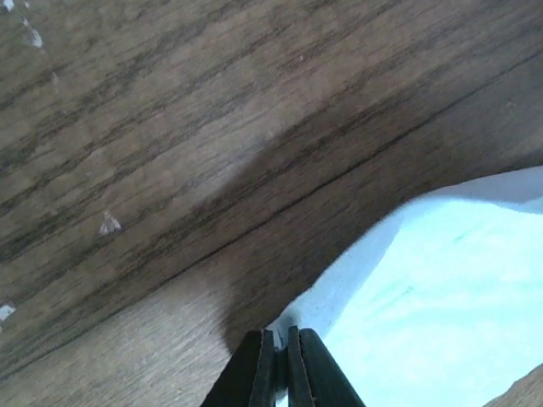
| pixel column 265, row 399 distance from viewpoint | 6.9 cm |
| distant one of pixel column 542, row 233, pixel column 66, row 201 | pixel column 542, row 233 |
| pixel column 145, row 338 depth | 12.2 cm |
| pixel column 420, row 323 ↔ pixel column 66, row 201 distance | 12.0 cm |
